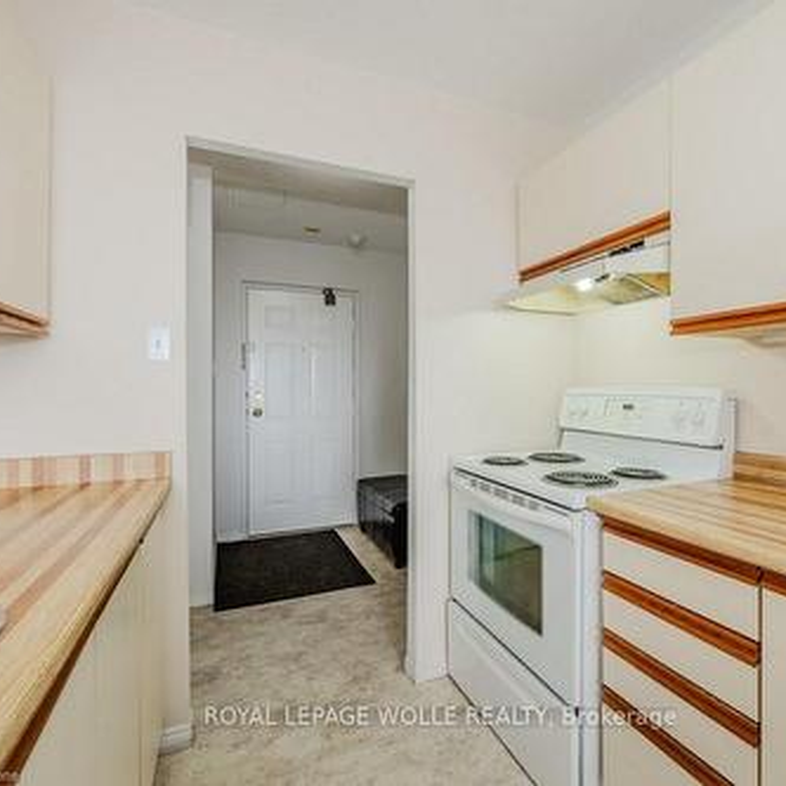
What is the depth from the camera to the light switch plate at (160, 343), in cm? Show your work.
Edge pixels: (159, 325), (159, 361)
True span parallel to the image plane ≈ 11.9 cm
Apparent span = 361 − 325 = 36 px
Focal length ≈ 490 px
Distance from the camera = focal length × true span / apparent span = 490 × 11.9 / 36 = 162.0 cm
